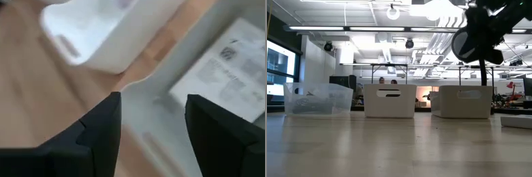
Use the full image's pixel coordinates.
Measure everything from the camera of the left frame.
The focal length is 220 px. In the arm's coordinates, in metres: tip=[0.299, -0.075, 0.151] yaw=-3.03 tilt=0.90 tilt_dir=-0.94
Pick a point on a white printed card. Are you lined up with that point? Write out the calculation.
White printed card: at (242, 72)
Going straight down, the gripper lands at: (223, 127)
Gap right in the image ~ 0.029 m
Gap up in the image ~ 0.053 m
Image right, in the arm's axes = (cos(yaw), sin(yaw)) = (cos(-3.03), sin(-3.03)) = (-0.994, -0.111)
Image up, in the arm's axes = (-sin(yaw), cos(yaw)) = (0.111, -0.994)
Move = gap right * image right + gap up * image up = 0.029 * (-0.994, -0.111) + 0.053 * (0.111, -0.994) = (-0.023, -0.056) m
New position = tip + move = (0.299, -0.075) + (-0.023, -0.056) = (0.276, -0.131) m
Length of the move = sqrt((-0.023)**2 + (-0.056)**2) = 0.061 m
Lined up (within 0.02 m)? 0.061 >= 0.02, so no
